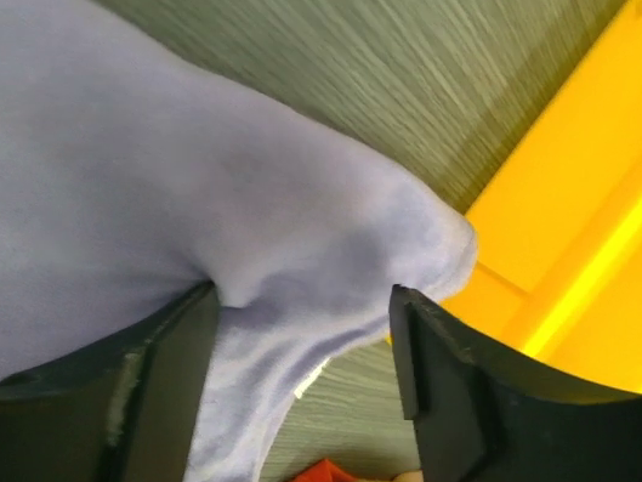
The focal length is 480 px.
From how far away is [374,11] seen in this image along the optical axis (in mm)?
139

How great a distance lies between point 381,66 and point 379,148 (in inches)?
1.12

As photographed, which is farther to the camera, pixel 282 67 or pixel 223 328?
pixel 223 328

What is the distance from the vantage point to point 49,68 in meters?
0.10

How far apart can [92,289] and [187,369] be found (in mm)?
33

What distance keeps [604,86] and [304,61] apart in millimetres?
133

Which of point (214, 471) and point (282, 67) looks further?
point (214, 471)

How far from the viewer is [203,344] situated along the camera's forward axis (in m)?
0.14

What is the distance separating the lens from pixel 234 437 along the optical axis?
6.81 inches

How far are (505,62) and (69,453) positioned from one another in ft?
0.62

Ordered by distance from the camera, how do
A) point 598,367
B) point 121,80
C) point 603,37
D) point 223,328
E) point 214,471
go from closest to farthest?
point 121,80 < point 223,328 < point 214,471 < point 603,37 < point 598,367

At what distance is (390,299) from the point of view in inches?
6.48

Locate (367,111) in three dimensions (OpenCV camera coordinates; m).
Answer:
(0.015, -0.042, 0.155)

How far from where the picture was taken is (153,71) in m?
0.10

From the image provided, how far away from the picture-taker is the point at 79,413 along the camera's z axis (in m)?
0.07

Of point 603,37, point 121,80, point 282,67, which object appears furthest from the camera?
point 603,37

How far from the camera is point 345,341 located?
0.18 meters

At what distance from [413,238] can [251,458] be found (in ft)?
0.35

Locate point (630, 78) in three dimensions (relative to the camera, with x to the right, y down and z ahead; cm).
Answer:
(12.0, -6.3, 18.6)

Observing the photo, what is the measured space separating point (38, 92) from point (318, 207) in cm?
7.9

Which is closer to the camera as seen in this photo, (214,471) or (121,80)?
(121,80)

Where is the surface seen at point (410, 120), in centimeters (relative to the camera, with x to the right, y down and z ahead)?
(3.2, -4.3, 16.9)

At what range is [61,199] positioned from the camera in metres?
0.11
